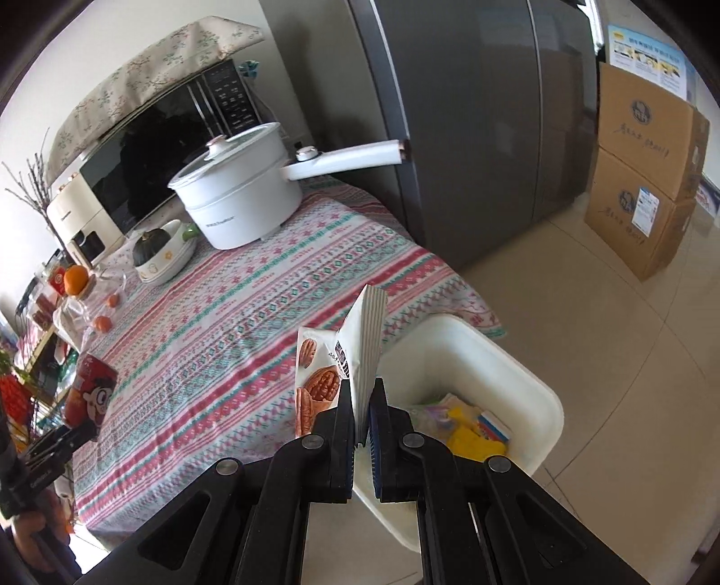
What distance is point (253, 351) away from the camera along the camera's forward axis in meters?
0.32

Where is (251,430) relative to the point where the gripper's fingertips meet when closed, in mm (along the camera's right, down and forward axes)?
(-117, 83, 128)

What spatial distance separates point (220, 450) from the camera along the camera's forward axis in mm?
248

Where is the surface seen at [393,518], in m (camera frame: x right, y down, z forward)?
(0.031, 0.198, 0.218)

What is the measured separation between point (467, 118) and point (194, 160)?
1.825ft

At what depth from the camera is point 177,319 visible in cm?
40.5

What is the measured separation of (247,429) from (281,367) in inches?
3.12

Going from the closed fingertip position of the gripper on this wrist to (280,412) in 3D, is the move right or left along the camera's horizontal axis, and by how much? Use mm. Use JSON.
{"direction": "left", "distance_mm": 85}

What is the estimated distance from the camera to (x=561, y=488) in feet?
1.15

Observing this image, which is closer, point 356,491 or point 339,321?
point 356,491

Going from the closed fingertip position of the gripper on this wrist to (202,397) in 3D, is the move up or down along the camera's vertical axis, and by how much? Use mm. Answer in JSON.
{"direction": "down", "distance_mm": 65}

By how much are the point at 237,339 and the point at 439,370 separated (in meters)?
0.31

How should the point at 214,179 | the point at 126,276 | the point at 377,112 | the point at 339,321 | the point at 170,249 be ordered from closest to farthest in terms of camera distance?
the point at 339,321
the point at 214,179
the point at 377,112
the point at 170,249
the point at 126,276

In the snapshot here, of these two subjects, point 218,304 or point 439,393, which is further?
point 439,393

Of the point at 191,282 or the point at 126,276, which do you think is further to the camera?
the point at 126,276

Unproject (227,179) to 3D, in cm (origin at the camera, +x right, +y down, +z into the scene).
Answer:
(-21.2, -21.5, 35.9)

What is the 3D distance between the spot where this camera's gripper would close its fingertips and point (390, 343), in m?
0.17

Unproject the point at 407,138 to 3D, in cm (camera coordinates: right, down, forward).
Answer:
(7.4, -28.9, 37.9)

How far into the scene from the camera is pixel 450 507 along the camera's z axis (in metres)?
0.05

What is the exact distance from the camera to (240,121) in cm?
47.2

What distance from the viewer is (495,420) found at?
0.38 m

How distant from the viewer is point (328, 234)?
0.43 meters

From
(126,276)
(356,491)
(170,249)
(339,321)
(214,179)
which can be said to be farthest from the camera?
(126,276)

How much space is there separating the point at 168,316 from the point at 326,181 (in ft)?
1.68

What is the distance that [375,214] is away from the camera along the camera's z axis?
23.44 inches

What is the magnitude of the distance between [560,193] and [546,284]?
364 mm

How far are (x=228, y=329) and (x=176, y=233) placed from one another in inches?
11.62
